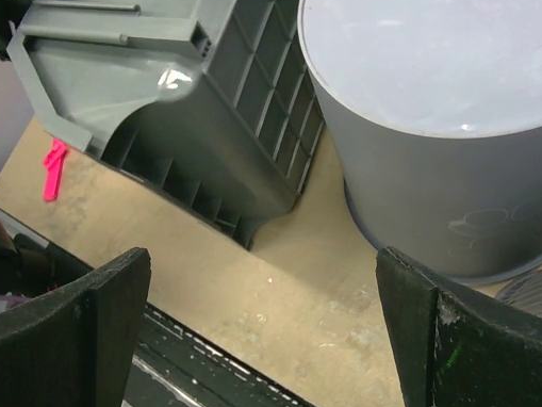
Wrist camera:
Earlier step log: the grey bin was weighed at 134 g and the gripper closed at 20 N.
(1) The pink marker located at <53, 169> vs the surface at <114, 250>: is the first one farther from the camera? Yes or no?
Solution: Yes.
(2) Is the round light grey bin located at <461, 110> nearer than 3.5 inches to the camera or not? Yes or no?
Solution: No.
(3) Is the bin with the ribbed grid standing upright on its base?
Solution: No, it's tipped over.
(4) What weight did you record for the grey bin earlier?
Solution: 134 g
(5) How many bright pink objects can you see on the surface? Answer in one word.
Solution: One
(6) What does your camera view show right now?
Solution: A tipped grey plastic bin with a ribbed grid lies beside a round grey container on a tan surface, with a small pink object at the left and dark gripper fingers at the bottom.
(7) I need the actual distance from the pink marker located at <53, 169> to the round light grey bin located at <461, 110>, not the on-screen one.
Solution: 26.6 inches.
